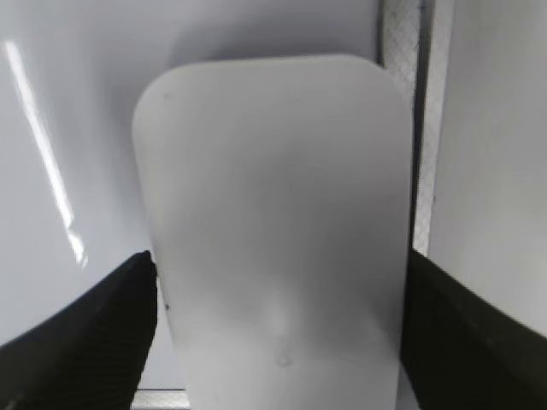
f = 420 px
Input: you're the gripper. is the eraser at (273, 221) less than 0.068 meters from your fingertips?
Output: yes
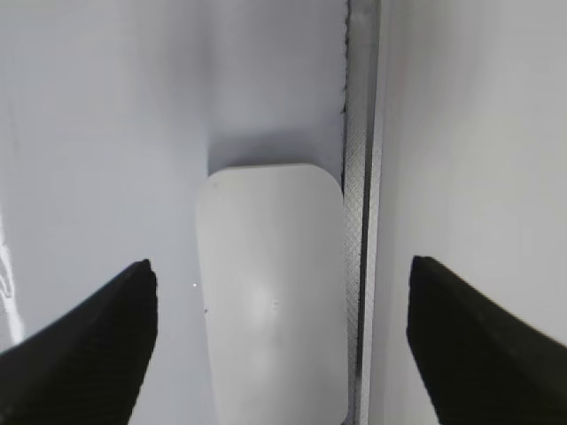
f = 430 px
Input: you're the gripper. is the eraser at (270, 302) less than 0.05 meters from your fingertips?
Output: no
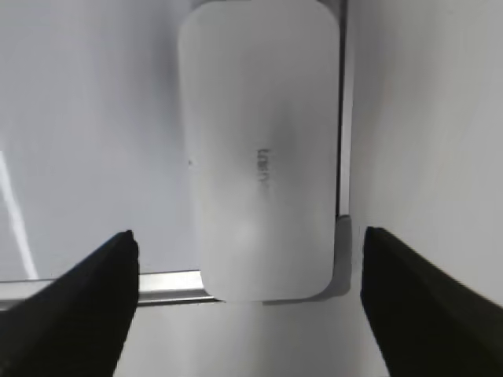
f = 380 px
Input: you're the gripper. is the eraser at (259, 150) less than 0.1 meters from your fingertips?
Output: yes
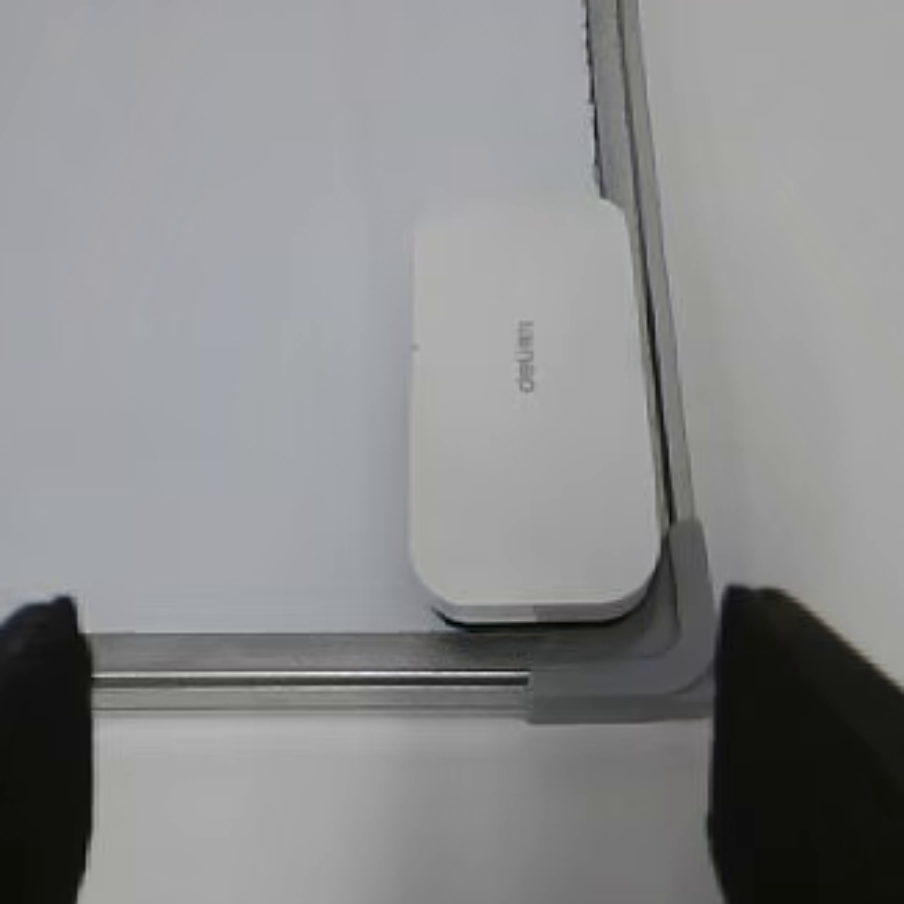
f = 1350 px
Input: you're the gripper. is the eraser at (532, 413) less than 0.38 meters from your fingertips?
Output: yes
